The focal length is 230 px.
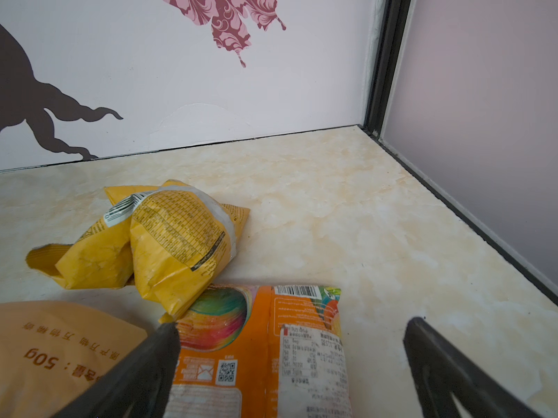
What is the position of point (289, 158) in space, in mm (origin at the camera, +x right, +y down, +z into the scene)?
(18, -78, 382)

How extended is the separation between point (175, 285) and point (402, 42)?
48.5cm

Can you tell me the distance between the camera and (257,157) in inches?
15.32

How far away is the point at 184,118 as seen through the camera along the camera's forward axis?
0.444 metres

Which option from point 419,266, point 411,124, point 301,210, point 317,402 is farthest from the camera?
point 411,124

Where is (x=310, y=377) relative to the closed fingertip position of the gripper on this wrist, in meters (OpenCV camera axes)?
(0.015, 0.045, 0.043)

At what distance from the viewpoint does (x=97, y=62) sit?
375 mm

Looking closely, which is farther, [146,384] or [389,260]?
[389,260]

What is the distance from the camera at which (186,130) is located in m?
0.455

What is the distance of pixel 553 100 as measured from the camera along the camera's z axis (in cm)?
21.2

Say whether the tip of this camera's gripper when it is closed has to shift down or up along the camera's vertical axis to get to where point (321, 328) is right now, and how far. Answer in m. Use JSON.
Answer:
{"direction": "down", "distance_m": 0.029}

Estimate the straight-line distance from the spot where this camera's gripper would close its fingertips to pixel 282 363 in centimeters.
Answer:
6.2

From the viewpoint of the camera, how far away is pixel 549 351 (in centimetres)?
16.5

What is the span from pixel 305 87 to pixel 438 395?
1.543ft

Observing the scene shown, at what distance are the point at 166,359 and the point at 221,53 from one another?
17.13 inches

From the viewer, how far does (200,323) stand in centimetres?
15.6

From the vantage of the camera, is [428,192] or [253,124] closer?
[428,192]

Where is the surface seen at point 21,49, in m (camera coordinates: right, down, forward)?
(-0.372, -0.218, 0.350)

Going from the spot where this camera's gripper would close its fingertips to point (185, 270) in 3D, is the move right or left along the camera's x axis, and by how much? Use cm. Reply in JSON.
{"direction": "left", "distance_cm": 6.7}

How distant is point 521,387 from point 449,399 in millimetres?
140

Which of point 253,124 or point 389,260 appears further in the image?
point 253,124

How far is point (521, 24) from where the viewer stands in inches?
8.84

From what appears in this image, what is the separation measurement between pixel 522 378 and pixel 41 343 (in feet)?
0.980

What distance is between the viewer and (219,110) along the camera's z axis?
448mm

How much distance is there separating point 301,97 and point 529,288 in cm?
42.1

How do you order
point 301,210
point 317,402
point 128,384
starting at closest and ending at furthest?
point 128,384 < point 317,402 < point 301,210

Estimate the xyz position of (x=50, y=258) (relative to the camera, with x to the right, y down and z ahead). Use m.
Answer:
(-0.150, 0.030, 0.164)
